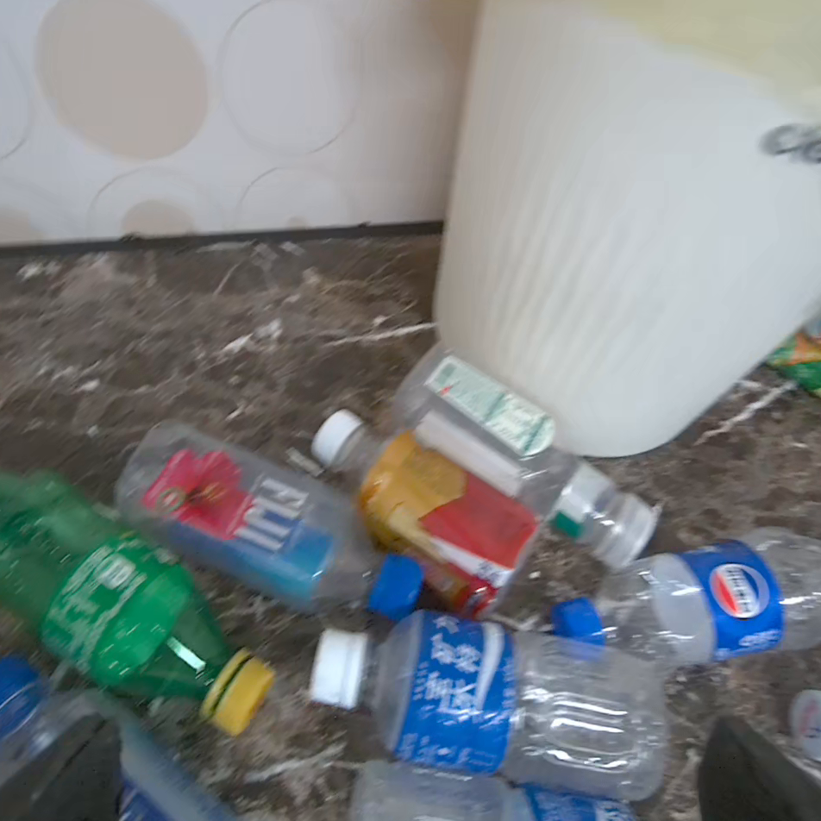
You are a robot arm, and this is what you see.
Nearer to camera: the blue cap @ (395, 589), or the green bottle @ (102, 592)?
the green bottle
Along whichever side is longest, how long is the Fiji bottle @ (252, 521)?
16.2 centimetres
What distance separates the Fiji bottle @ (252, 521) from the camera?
28.8 centimetres
